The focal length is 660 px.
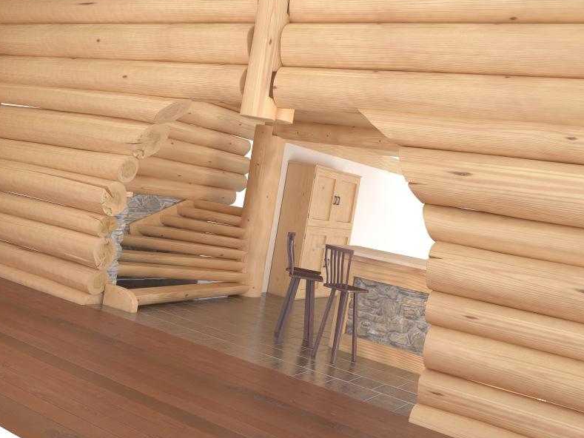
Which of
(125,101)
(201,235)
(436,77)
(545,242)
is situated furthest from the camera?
(201,235)

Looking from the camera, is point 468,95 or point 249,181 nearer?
point 468,95

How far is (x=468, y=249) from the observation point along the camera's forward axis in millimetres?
5891

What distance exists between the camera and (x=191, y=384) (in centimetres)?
591

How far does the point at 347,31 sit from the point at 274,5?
3.10ft

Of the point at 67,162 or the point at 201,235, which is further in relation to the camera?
the point at 201,235

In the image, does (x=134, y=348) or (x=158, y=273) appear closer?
(x=134, y=348)

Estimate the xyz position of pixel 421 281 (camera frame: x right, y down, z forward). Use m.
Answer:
(1.52, 0.73, 7.78)

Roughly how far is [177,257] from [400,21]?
5.38m

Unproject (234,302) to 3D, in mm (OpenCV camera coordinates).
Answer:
(-905, 1313, 10291)

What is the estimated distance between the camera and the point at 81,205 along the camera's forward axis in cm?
852

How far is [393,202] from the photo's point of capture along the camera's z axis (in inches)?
632

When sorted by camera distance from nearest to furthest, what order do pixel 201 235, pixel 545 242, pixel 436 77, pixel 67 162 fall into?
pixel 545 242 → pixel 436 77 → pixel 67 162 → pixel 201 235

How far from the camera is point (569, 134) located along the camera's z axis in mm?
5475

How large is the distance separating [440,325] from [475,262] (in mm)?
673

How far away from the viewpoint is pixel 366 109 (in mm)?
6524

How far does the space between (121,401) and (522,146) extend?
3950 mm

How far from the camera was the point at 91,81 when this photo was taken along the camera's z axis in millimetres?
8558

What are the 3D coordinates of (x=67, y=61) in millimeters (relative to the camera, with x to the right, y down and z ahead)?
(-3078, -2169, 8892)

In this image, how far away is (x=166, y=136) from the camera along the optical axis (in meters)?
8.51

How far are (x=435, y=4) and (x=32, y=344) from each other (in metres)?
5.03

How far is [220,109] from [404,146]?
6039mm

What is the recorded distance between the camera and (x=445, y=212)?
607 cm
